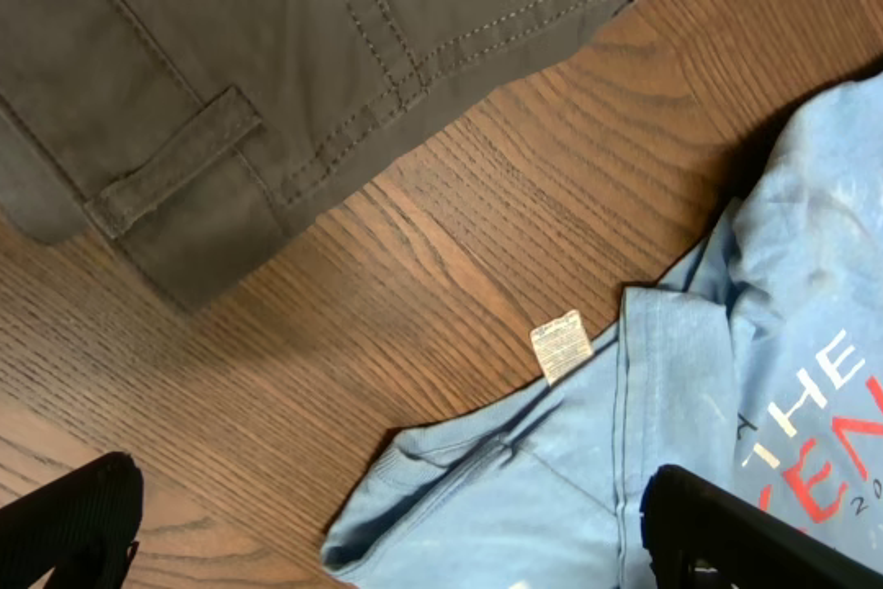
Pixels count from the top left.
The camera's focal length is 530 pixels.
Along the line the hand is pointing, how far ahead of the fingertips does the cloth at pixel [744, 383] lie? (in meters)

0.164 meters.

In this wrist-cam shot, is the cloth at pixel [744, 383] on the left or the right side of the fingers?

Right.

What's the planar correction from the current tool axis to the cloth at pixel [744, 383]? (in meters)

Right by 0.188 meters and down by 0.095 meters.

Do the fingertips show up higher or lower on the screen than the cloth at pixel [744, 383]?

Lower.

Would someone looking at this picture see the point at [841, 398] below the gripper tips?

No.

